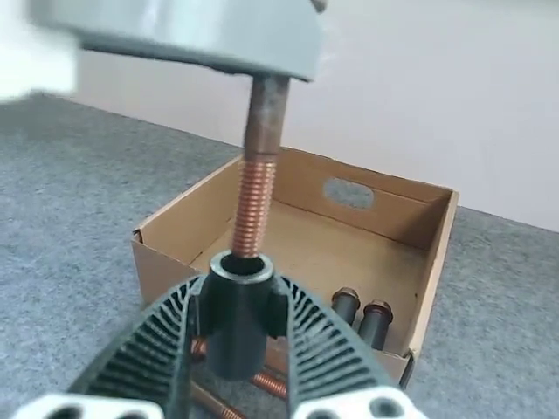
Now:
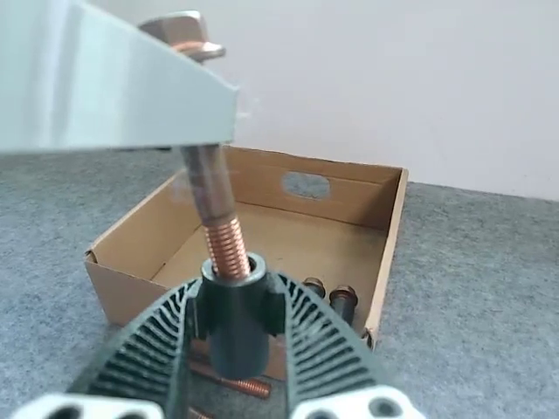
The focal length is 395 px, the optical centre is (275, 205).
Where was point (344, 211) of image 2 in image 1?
[384, 225]
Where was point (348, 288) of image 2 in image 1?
[384, 304]
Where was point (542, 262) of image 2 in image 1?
out of view
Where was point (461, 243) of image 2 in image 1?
[502, 275]
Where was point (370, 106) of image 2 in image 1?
[424, 123]
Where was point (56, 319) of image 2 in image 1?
[93, 291]
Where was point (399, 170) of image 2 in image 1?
[449, 191]
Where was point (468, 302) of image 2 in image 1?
[506, 336]
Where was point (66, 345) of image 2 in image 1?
[101, 319]
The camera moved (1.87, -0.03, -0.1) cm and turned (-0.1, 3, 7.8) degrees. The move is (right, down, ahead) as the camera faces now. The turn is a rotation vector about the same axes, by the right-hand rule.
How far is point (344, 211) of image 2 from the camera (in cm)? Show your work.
Match in image 1: (384, 225)
Lens distortion: small
Corrected for the turn = (384, 225) rotated by (0.1, -3, -7.8) degrees = (364, 211)
Shift in x = 364 − 344 = 20 px
Pixels from centre = 364 − 275 = 89 px
Depth = (focal length × move right − pixels from centre × move ahead) / shift = (395 × 1.87 − 89 × (-0.1)) / 20 = (738.65 − (-8.9)) / 20 = 747.55 / 20 = 37.4 cm
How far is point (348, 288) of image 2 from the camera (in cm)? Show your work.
Match in image 1: (384, 304)
Lens distortion: small
Corrected for the turn = (384, 304) rotated by (0.1, -3, -7.8) degrees = (374, 288)
Shift in x = 374 − 348 = 26 px
Pixels from centre = 374 − 275 = 99 px
Depth = (focal length × move right − pixels from centre × move ahead) / shift = (395 × 1.87 − 99 × (-0.1)) / 26 = (738.65 − (-9.9)) / 26 = 748.55 / 26 = 28.8 cm
